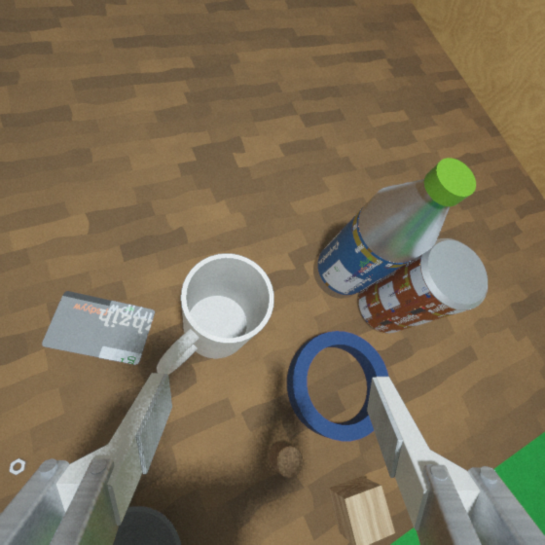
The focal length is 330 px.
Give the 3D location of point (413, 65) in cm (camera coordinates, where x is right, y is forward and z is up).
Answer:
(23.9, 56.7, 35.1)

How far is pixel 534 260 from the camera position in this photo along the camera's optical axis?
1.575 ft

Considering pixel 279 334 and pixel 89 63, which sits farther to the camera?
pixel 89 63

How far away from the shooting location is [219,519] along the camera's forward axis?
0.949 feet

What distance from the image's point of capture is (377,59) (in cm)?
55.0

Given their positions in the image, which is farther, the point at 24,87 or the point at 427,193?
the point at 24,87

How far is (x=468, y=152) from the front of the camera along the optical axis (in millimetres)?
526

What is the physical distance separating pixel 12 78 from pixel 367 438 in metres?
0.560

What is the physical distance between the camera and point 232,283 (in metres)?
0.309

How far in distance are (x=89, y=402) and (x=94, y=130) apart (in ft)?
0.973

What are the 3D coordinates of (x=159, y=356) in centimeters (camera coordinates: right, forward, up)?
(-10.9, 32.2, -8.1)

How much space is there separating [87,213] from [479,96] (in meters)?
0.639

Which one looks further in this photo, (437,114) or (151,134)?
(437,114)

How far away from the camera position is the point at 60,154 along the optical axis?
36.8 cm

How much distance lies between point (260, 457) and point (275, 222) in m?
0.251

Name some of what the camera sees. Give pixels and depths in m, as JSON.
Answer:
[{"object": "mug", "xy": [220, 308], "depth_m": 0.347}, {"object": "nut", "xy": [14, 464], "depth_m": 0.266}, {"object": "cylinder", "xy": [286, 459], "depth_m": 0.288}, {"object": "block", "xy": [361, 511], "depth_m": 0.284}, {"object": "bottle", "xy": [391, 230], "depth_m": 0.257}, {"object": "can", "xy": [426, 288], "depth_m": 0.280}]

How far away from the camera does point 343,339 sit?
346 mm

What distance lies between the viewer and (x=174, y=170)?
39.4 cm
